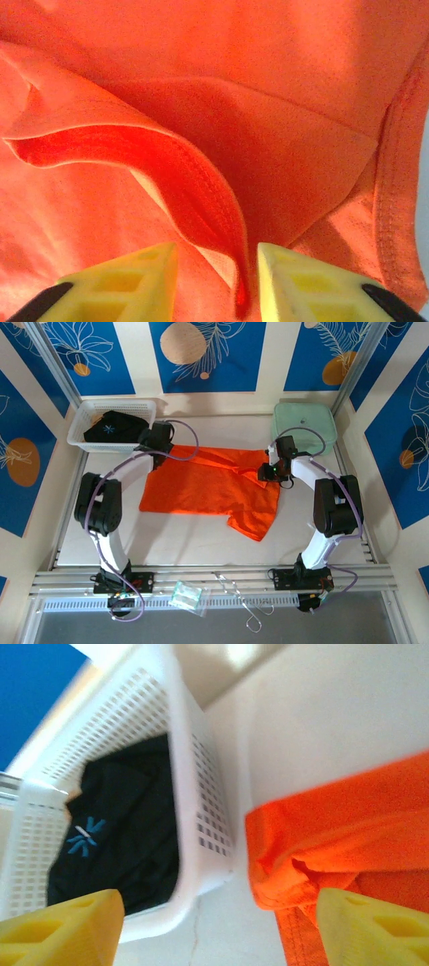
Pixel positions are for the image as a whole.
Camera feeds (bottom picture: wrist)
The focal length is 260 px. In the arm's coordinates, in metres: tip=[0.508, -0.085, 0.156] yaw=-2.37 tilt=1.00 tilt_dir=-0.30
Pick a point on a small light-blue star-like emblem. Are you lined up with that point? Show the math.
Small light-blue star-like emblem: at (84, 838)
Spot straight below the gripper: (313, 904)
Offset right in the image ≈ -0.248 m
Offset up in the image ≈ 0.076 m
Image right, in the arm's axes = (cos(yaw), sin(yaw)) = (cos(-2.37), sin(-2.37)) = (-0.717, -0.697)
Image up, in the arm's axes = (-sin(yaw), cos(yaw)) = (0.697, -0.717)
Move = offset right · image right + offset up · image up = -0.248 · (-0.717, -0.697) + 0.076 · (0.697, -0.717) = (0.231, 0.118) m
Goal = tip + move = (0.508, -0.085) + (0.231, 0.118) = (0.739, 0.033) m
Distance to move = √(0.231² + 0.118²) = 0.259 m
Lined up (within 0.02 m)? 0.259 ≥ 0.02, so no
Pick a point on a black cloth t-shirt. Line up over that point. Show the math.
Black cloth t-shirt: at (137, 816)
Spot straight below the gripper: (313, 904)
Offset right in the image ≈ -0.175 m
Offset up in the image ≈ 0.094 m
Image right, in the arm's axes = (cos(yaw), sin(yaw)) = (cos(-2.37), sin(-2.37)) = (-0.717, -0.697)
Image up, in the arm's axes = (-sin(yaw), cos(yaw)) = (0.697, -0.717)
Move = offset right · image right + offset up · image up = -0.175 · (-0.717, -0.697) + 0.094 · (0.697, -0.717) = (0.191, 0.055) m
Goal = tip + move = (0.508, -0.085) + (0.191, 0.055) = (0.699, -0.030) m
Distance to move = √(0.191² + 0.055²) = 0.199 m
Lined up already (within 0.02 m)? 0.199 ≥ 0.02, so no
